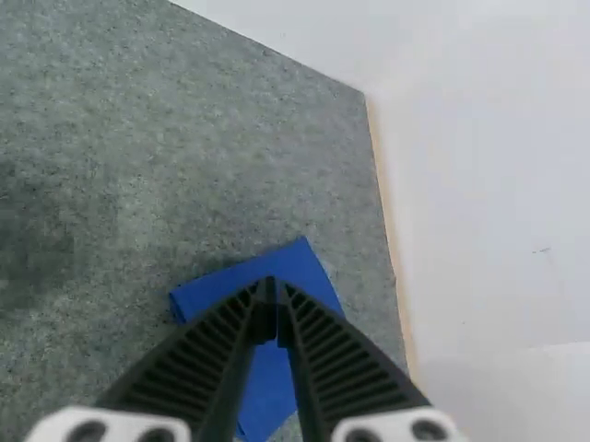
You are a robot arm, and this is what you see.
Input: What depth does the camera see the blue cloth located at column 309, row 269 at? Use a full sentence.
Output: The blue cloth located at column 309, row 269 lies at roughly 0.446 m from the camera.
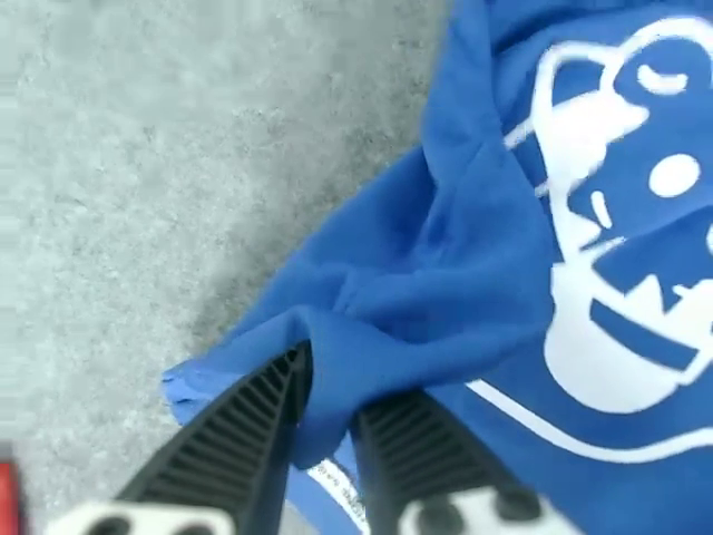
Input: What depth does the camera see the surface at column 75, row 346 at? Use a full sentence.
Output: The surface at column 75, row 346 lies at roughly 0.214 m from the camera.
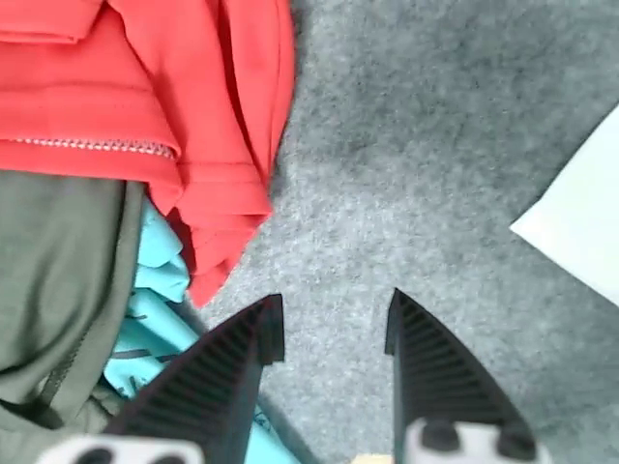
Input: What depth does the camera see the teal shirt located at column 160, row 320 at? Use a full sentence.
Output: The teal shirt located at column 160, row 320 lies at roughly 0.187 m from the camera.
